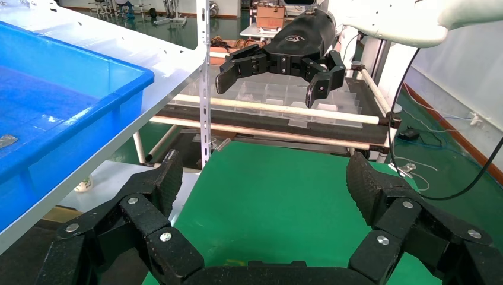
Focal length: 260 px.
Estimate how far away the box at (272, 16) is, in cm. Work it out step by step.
True size ≈ 27.0 cm
Opposite edges: (257, 16), (283, 17)
Size in pixels = √((283 − 257)² + (17 − 16)²) = 26 px
Depth = focal length × true size ÷ size in pixels = 260 × 27.0 ÷ 26 = 270.0 cm
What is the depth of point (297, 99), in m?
1.11
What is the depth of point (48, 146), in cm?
22.1
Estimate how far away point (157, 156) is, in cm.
128.8
